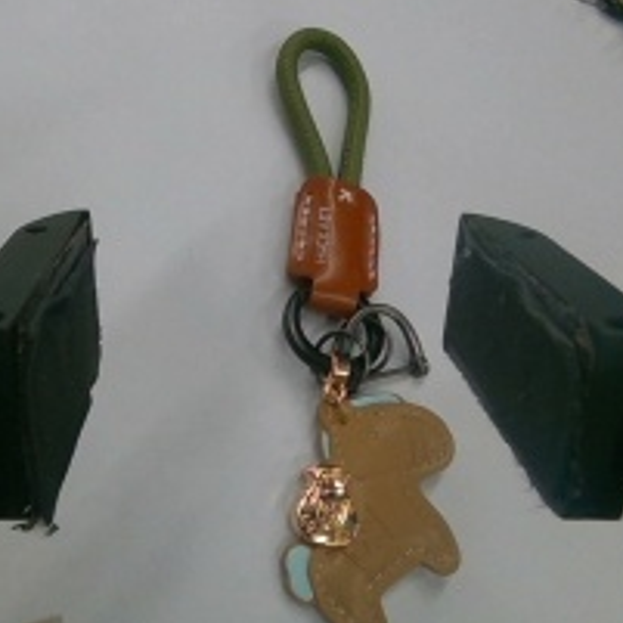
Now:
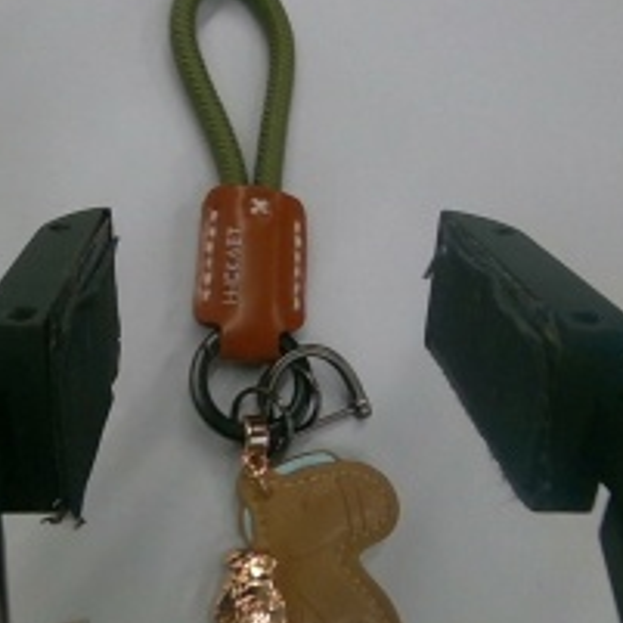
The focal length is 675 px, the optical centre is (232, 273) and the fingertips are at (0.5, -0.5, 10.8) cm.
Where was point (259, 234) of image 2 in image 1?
[344, 215]
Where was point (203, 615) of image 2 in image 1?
[281, 519]
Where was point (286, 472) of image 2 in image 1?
[359, 405]
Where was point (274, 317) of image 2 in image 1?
[355, 279]
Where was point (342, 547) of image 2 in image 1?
[405, 473]
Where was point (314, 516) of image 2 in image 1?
[383, 445]
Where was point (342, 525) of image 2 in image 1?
[406, 455]
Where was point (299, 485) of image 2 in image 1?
[369, 417]
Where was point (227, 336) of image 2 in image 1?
[318, 286]
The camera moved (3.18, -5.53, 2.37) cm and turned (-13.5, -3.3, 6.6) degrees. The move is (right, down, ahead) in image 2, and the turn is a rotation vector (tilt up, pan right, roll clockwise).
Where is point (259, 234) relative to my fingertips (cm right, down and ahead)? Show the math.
In image 1: (344, 215)
Lens distortion: small
With the camera's turn undone = (344, 215) rotated by (13.5, 3.3, -6.6) degrees = (374, 31)
Parallax in y = 31 - 234 = -203 px
Pixels from centre = 31 - 273 = -242 px
Depth = (focal length × move down - pixels from centre × move ahead) / parallax = (675 × (-5.53) - (-242) × 2.37) / (-203) = (-3732.75 - (-573.54)) / (-203) = -3159.21 / (-203) = 15.6 cm
Right of the camera = (x - centre x) × depth / focal length = (259 - 232) × 15.6 / 675 = 0.6 cm
Down from the camera = (y - centre y) × depth / focal length = (234 - 273) × 15.6 / 675 = -0.9 cm
From the fingertips = (right, down, depth) - fingertips = (0.6, -0.9, 15.6) - (0.5, -0.5, 10.8) = (0.1, -0.4, 4.8) cm
If I closed now, would that point be between the fingertips? no
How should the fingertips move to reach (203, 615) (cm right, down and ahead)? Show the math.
In image 1: (281, 519)
Lens distortion: small
With the camera's turn undone = (281, 519) rotated by (13.5, 3.3, -6.6) degrees = (335, 343)
Parallax in y = 343 - 615 = -272 px
Pixels from centre = 343 - 273 = 70 px
Depth = (focal length × move down - pixels from centre × move ahead) / parallax = (675 × (-5.53) - 70 × 2.37) / (-272) = (-3732.75 - 165.9) / (-272) = -3898.65 / (-272) = 14.3 cm
Right of the camera = (x - centre x) × depth / focal length = (203 - 232) × 14.3 / 675 = -0.6 cm
Down from the camera = (y - centre y) × depth / focal length = (615 - 273) × 14.3 / 675 = 7.2 cm
From the fingertips = (right, down, depth) - fingertips = (-0.6, 7.2, 14.3) - (0.5, -0.5, 10.8) = (-1.1, 7.7, 3.5) cm
If I closed now, would that point be between the fingertips? no
